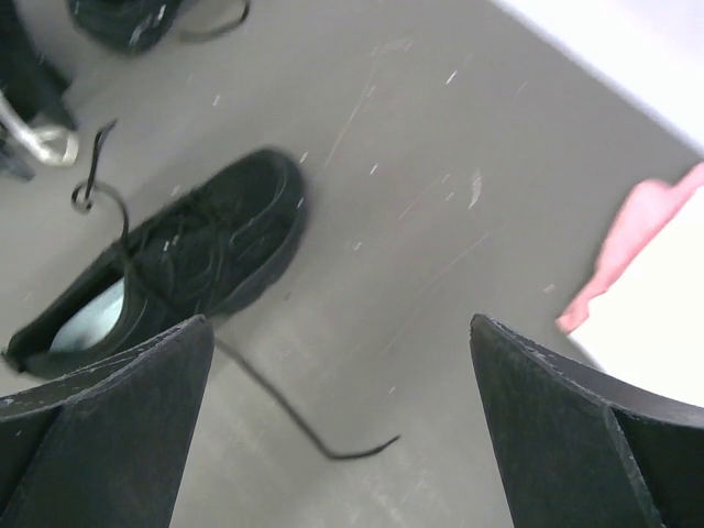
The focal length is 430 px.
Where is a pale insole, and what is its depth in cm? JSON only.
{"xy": [86, 329], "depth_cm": 35.6}
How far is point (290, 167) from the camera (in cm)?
38.8
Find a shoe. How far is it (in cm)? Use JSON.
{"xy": [211, 252], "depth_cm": 34.8}
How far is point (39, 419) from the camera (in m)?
0.066
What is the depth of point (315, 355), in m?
0.398
